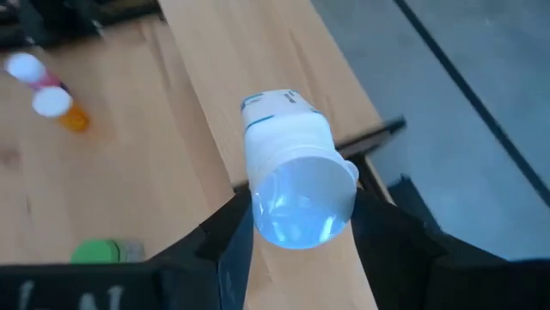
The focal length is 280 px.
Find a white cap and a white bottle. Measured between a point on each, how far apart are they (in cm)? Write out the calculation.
White cap: at (52, 102), depth ≈ 38.8 cm
White bottle: at (302, 177), depth ≈ 9.1 cm
Offset across the image ≈ 33.3 cm
Depth offset = 38.8 − 9.1 = 29.7 cm
Distance = √(offset across the image² + depth offset²) = √(33.3² + 29.7²) = 44.6 cm
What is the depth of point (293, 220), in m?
0.096
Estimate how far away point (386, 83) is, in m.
1.424
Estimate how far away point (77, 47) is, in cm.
49.6
